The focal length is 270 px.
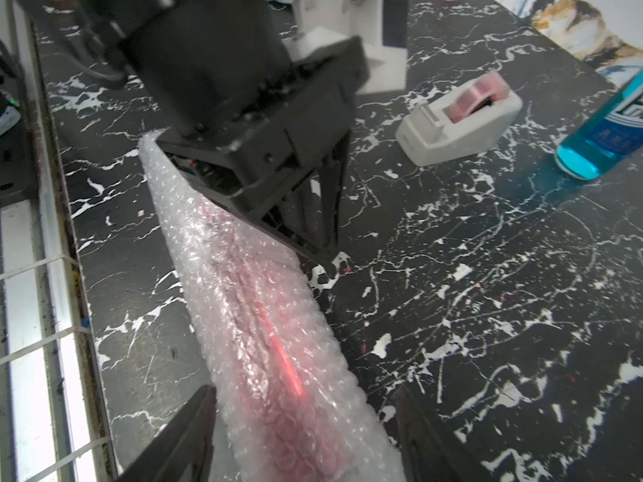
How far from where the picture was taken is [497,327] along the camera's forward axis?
0.229 metres

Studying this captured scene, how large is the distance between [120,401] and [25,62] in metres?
0.378

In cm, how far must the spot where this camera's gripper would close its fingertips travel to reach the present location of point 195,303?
11.2

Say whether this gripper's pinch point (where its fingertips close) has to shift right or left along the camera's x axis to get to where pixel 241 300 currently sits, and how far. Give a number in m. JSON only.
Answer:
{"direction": "left", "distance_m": 0.046}

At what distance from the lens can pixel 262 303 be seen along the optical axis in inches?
6.65

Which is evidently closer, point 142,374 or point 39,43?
point 142,374

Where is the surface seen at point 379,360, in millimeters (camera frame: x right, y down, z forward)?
(43, 84, 205)

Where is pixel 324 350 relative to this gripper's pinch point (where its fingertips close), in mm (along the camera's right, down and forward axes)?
(6, 12, 74)

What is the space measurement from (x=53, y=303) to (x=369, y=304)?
24.0cm

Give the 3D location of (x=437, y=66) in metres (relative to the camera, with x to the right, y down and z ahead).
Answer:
(0.162, -0.229, 0.390)

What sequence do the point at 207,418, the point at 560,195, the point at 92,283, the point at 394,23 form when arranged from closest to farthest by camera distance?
the point at 207,418
the point at 394,23
the point at 92,283
the point at 560,195

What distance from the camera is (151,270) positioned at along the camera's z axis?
0.691ft

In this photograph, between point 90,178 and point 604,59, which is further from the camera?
point 604,59

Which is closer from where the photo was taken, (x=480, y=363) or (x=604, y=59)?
(x=480, y=363)

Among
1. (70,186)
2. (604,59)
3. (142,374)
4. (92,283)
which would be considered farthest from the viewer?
(604,59)

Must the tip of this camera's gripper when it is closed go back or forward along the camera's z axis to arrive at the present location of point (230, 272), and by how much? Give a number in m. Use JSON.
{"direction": "forward", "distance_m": 0.076}

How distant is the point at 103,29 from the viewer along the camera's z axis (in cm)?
6.8

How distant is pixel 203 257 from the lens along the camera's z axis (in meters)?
0.174

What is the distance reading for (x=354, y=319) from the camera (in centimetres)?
21.6

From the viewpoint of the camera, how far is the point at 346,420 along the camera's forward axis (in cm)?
15.0

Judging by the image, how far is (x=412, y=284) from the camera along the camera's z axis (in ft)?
0.774

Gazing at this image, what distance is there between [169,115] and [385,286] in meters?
0.192

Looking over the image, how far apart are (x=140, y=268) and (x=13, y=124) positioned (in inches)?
7.80

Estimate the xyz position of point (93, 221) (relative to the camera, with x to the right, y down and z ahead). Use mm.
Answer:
(-196, -16, 222)

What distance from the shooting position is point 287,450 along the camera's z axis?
0.463 ft

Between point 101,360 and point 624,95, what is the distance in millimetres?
488

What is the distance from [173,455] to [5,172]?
0.308m
